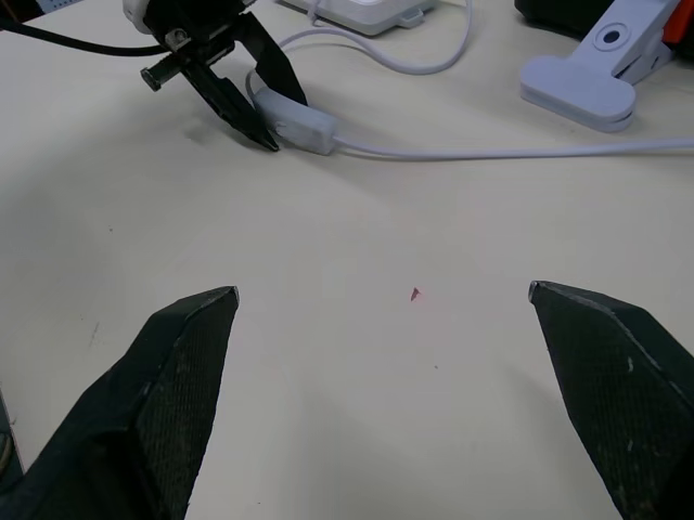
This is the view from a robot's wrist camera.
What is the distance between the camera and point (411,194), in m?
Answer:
0.248
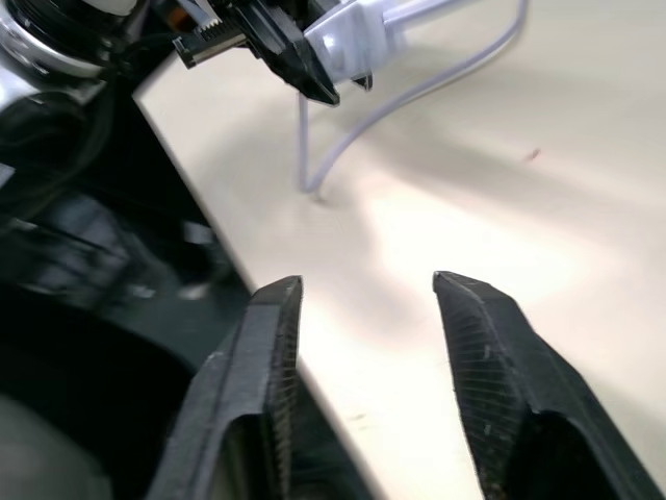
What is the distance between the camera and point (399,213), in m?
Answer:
0.240
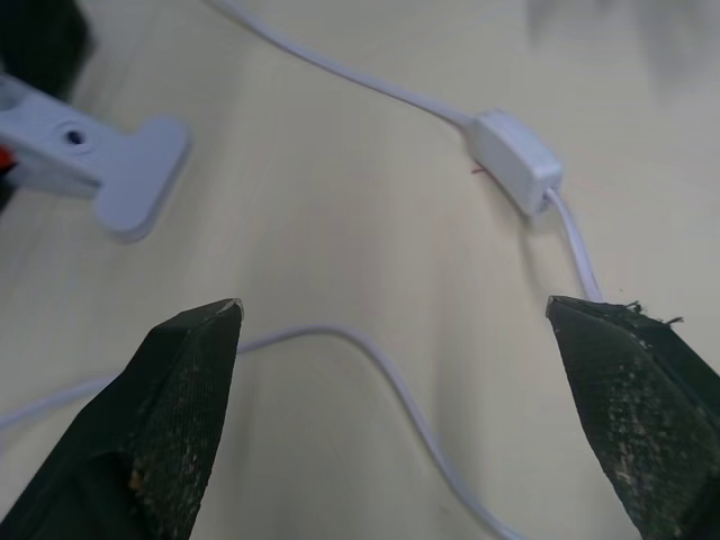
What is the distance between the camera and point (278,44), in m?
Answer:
0.292
